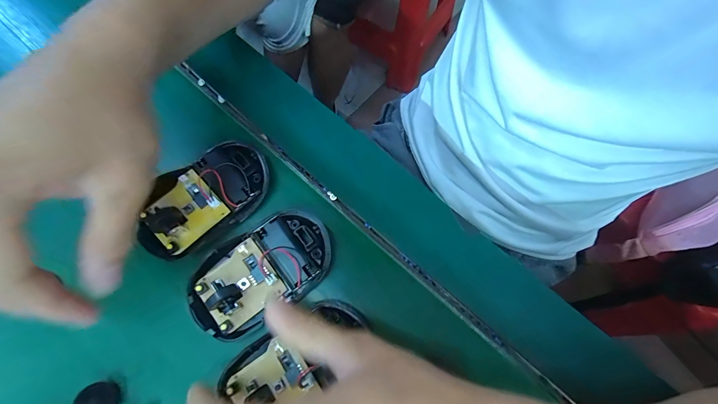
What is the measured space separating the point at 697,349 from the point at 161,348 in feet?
3.431

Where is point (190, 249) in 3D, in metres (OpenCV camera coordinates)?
(-0.116, 0.032, 0.216)

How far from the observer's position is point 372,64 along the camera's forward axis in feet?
3.734

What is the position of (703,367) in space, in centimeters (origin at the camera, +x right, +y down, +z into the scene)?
(74.1, 35.6, 67.6)

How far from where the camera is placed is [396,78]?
1144mm

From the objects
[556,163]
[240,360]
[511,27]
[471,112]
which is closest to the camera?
[240,360]

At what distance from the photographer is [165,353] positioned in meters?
0.203

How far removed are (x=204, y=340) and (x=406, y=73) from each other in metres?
1.106

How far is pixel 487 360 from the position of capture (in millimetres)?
218

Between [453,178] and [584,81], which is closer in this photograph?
[584,81]

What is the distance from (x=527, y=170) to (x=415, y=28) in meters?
0.846

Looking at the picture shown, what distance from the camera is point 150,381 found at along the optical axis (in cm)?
20.1

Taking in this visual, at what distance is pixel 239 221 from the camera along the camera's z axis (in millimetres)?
226

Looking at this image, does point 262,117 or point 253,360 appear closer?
point 253,360

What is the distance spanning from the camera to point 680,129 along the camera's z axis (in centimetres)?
19.1

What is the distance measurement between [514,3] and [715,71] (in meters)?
0.121

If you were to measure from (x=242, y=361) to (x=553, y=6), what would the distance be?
0.299 m

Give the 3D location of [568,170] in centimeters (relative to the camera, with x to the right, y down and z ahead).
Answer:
(19.5, -2.9, 29.1)

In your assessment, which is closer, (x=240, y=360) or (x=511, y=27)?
(x=240, y=360)

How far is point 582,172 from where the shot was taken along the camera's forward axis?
0.287 m

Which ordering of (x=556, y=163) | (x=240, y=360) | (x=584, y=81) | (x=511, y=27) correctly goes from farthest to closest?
(x=556, y=163)
(x=511, y=27)
(x=584, y=81)
(x=240, y=360)

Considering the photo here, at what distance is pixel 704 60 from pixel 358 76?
1.046m

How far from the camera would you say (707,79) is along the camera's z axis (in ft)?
0.556
